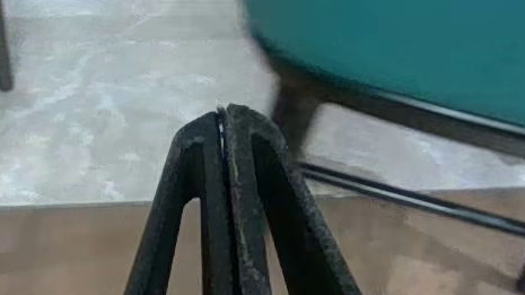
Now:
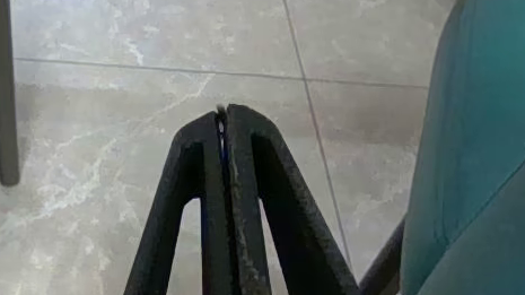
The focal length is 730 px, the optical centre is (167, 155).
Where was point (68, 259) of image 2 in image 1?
[58, 138]
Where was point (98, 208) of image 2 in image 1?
[81, 101]
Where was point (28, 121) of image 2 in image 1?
[18, 43]
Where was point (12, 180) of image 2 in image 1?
[8, 86]
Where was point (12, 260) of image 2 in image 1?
[13, 142]
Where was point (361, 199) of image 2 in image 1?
hidden
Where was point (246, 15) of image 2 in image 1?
out of view
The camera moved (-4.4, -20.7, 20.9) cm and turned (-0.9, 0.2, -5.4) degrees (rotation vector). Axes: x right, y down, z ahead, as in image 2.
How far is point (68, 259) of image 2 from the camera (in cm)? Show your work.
Match in image 1: (58, 138)
Lens distortion: small
Corrected for the turn = (58, 138) rotated by (0.9, -0.2, 5.4) degrees = (58, 116)
Parallax in y = 116 - 259 = -143 px
Pixels from centre = 116 - 155 = -39 px
Depth = (focal length * move down - pixels from centre * move ahead) / parallax = (730 * (-20.7) - (-39) * 20.9) / (-143) = (-15111 - (-815.1)) / (-143) = -14295.9 / (-143) = 100.0 cm
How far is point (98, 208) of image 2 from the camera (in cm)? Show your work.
Match in image 1: (81, 101)
Lens distortion: small
Corrected for the turn = (81, 101) rotated by (0.9, -0.2, 5.4) degrees = (84, 81)
Parallax in y = 81 - 208 = -127 px
Pixels from centre = 81 - 155 = -74 px
Depth = (focal length * move down - pixels from centre * move ahead) / parallax = (730 * (-20.7) - (-74) * 20.9) / (-127) = (-15111 - (-1546.6)) / (-127) = -13564.4 / (-127) = 106.8 cm
